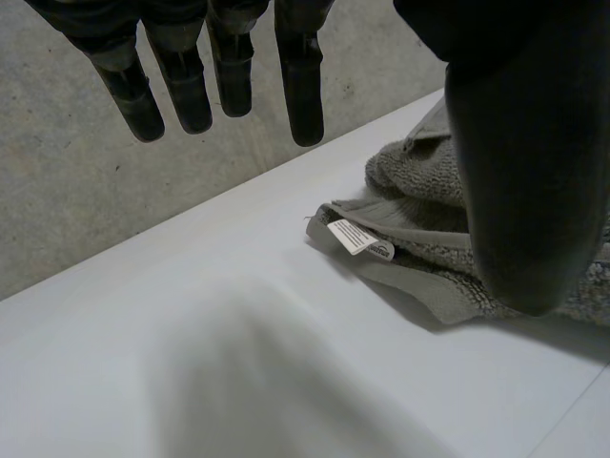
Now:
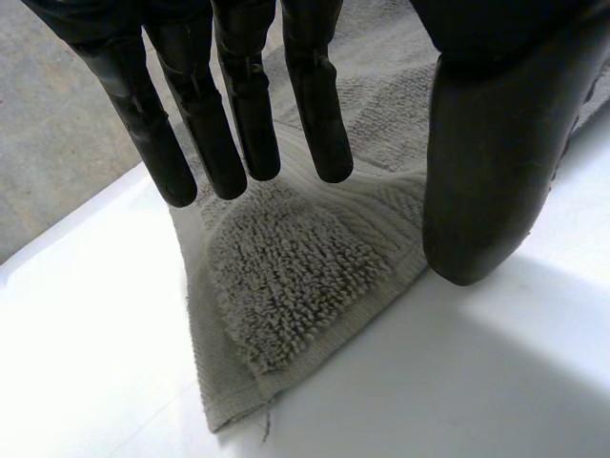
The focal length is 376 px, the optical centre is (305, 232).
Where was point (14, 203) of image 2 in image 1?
out of view
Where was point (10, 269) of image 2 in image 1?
out of view
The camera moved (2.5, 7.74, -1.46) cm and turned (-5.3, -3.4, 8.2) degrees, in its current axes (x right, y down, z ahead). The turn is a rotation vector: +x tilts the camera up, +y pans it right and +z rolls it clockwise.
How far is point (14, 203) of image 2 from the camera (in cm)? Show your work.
Same point in image 1: out of view, so can't triangulate
Depth by eye ≈ 51.3 cm
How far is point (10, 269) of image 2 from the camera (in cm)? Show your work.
Same point in image 1: out of view, so can't triangulate
Depth by eye ≈ 46.3 cm
